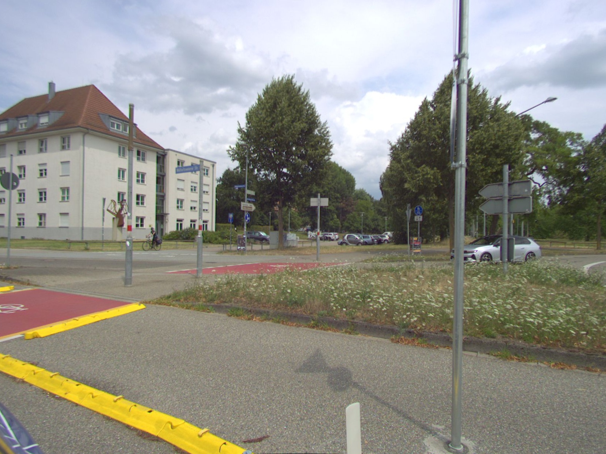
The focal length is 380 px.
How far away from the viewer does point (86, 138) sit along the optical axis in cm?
3998

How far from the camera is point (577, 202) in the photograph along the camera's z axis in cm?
3504

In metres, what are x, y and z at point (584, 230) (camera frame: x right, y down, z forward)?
(53.46, 0.66, 72.47)

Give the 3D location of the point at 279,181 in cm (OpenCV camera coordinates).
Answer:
(-166, -311, 2634)

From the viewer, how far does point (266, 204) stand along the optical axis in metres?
27.4

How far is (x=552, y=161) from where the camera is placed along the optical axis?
113 feet

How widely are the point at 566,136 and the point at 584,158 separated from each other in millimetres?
2779

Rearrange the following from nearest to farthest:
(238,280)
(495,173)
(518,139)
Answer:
1. (238,280)
2. (518,139)
3. (495,173)

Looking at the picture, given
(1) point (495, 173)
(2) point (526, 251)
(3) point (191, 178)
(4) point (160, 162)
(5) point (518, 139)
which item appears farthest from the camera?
(3) point (191, 178)

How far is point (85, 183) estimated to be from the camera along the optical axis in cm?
3986

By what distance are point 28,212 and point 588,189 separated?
56534 millimetres

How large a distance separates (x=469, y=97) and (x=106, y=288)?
29.2 ft

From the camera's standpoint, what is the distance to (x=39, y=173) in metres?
42.1

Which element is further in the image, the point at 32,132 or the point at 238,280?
the point at 32,132

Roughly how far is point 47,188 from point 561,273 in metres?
47.2

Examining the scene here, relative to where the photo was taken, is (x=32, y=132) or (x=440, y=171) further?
(x=32, y=132)

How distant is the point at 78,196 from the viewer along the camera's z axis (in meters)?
39.3

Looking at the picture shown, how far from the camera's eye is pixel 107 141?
42.3m

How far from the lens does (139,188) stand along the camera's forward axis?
46.7m

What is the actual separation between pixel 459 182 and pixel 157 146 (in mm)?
39357

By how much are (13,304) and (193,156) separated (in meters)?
51.5

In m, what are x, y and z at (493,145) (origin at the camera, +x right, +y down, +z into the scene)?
(10.86, -4.51, 21.71)

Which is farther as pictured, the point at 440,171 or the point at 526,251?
the point at 440,171
